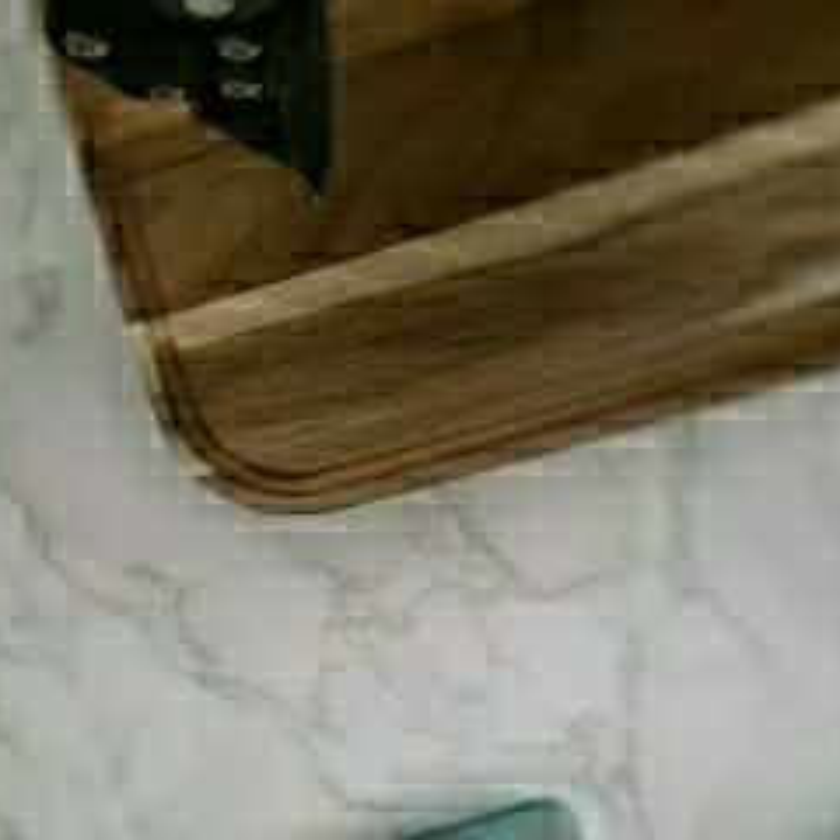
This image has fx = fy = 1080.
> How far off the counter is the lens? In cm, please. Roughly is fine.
41cm
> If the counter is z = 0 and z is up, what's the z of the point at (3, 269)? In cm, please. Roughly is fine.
0cm
